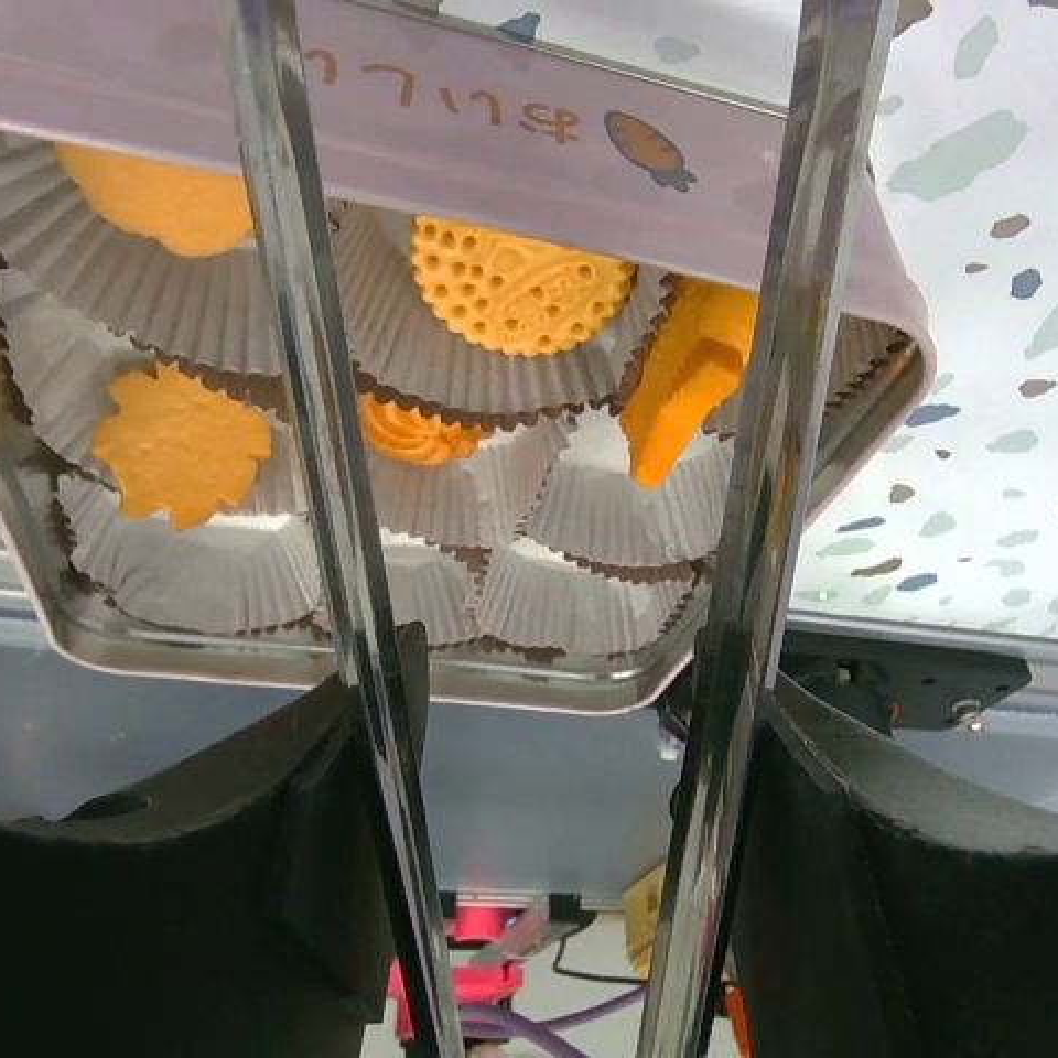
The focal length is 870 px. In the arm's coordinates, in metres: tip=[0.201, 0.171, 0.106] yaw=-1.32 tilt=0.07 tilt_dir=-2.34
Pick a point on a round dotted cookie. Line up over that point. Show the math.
Round dotted cookie: at (519, 285)
Spot straight below the gripper: (550, 343)
Gap right in the picture ≈ -0.006 m
Gap up in the picture ≈ 0.015 m
Picture right, in the arm's axes = (cos(yaw), sin(yaw)) = (cos(-1.32), sin(-1.32)) = (0.248, -0.969)
Picture up, in the arm's axes = (-sin(yaw), cos(yaw)) = (0.969, 0.248)
Move = gap right × picture right + gap up × picture up = -0.006 × (0.248, -0.969) + 0.015 × (0.969, 0.248) = (0.013, 0.010) m
Target = tip + move = (0.201, 0.171) + (0.013, 0.010) = (0.214, 0.181) m
Length of the move = √(0.013² + 0.010²) = 0.016 m
Lined up before the move (within 0.02 m)? 0.016 < 0.02, so yes
